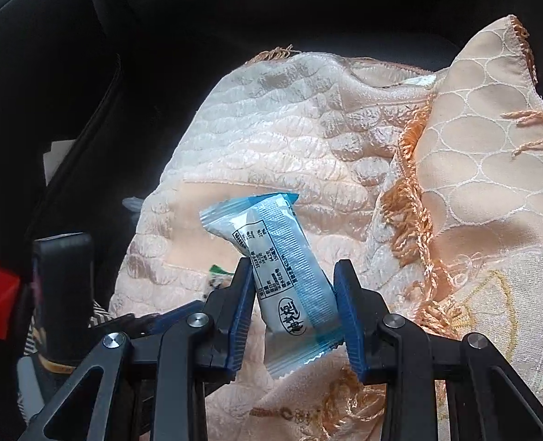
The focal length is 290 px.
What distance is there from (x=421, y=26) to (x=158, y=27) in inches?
20.12

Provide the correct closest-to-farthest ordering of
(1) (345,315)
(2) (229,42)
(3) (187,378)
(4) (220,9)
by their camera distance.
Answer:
(3) (187,378), (1) (345,315), (4) (220,9), (2) (229,42)

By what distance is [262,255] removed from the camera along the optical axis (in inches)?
4.71

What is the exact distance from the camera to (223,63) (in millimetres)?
531

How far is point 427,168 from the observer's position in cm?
15.2

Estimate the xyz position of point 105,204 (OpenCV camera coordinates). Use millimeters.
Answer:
(-340, -27, 512)

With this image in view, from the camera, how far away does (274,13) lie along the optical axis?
381 millimetres

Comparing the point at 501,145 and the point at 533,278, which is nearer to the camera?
the point at 533,278

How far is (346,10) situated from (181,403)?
47.4 cm

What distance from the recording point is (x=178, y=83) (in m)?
0.619

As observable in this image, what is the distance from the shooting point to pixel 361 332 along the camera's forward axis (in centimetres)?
7.7

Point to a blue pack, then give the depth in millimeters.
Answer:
(279, 272), 115 millimeters

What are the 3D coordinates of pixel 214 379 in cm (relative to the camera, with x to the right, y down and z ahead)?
(-1.7, 4.5, 7.1)

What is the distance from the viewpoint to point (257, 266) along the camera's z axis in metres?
0.118

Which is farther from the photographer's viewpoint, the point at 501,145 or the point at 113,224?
the point at 113,224

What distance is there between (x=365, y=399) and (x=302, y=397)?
0.067m

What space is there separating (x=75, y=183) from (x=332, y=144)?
1.479ft

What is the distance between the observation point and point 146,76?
0.556 m
